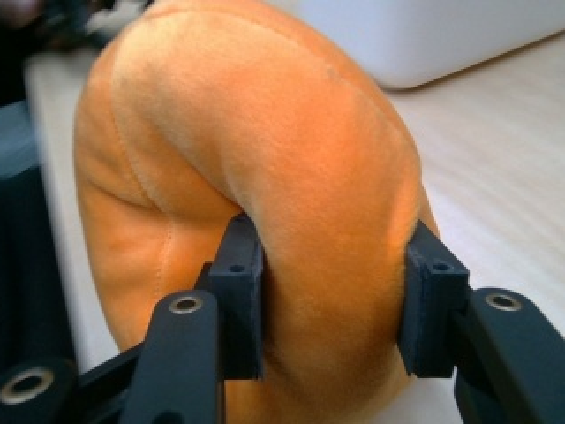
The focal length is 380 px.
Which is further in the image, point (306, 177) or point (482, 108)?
point (482, 108)

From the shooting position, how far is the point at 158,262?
0.10 m

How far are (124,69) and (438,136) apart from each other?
23.7cm

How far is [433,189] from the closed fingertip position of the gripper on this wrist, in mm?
151

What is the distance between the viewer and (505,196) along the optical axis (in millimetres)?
228

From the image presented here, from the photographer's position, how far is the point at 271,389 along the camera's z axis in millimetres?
90

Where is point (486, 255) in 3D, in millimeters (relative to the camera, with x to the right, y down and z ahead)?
(109, 23, 202)

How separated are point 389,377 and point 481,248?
0.14 metres

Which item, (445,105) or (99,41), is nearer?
(445,105)

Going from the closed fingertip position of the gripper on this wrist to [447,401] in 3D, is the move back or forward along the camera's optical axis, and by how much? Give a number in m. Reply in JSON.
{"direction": "forward", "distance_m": 0.044}

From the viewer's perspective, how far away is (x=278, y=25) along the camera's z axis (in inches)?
3.27

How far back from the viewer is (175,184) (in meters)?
0.09

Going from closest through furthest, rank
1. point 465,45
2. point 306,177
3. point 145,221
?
point 306,177 < point 145,221 < point 465,45

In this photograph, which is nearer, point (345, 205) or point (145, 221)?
point (345, 205)

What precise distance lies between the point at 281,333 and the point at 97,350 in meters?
0.14

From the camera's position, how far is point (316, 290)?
8.0 cm

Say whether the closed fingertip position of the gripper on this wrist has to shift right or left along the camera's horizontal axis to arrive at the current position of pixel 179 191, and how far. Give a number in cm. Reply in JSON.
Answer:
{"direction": "left", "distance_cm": 3.7}

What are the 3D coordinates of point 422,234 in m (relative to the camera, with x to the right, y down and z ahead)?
(0.033, 0.005, 0.089)

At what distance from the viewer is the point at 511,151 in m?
0.26

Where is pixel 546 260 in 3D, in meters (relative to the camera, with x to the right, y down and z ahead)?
(0.139, 0.025, 0.197)

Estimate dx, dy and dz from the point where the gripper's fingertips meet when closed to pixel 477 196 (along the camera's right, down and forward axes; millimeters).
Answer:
(107, -18, 117)

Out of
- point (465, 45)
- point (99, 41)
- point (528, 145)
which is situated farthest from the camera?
point (99, 41)

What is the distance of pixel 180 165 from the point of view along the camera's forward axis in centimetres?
9.2

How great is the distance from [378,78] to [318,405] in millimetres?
276

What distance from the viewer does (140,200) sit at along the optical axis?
98mm

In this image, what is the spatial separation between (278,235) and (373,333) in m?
0.03

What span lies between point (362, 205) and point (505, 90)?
0.955ft
